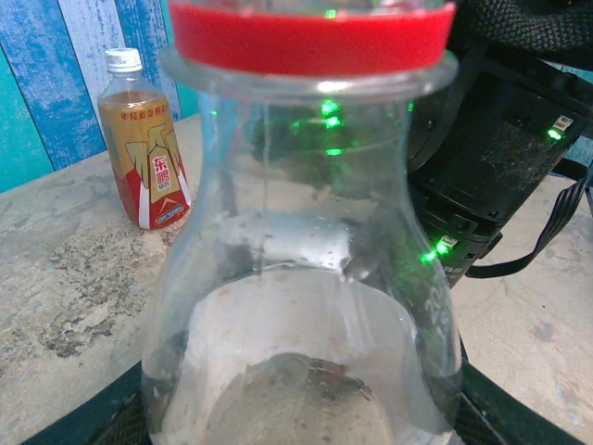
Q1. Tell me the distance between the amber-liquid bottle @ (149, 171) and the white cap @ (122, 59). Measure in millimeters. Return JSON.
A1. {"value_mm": 107}

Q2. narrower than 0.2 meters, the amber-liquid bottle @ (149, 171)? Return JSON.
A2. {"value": true}

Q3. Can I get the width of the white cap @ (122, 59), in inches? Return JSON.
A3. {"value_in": 0.8}

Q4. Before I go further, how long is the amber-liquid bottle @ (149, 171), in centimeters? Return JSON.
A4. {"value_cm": 18.4}

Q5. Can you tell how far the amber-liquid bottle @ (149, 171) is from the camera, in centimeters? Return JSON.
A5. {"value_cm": 37.3}

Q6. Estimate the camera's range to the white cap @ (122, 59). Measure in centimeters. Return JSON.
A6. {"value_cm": 33.2}

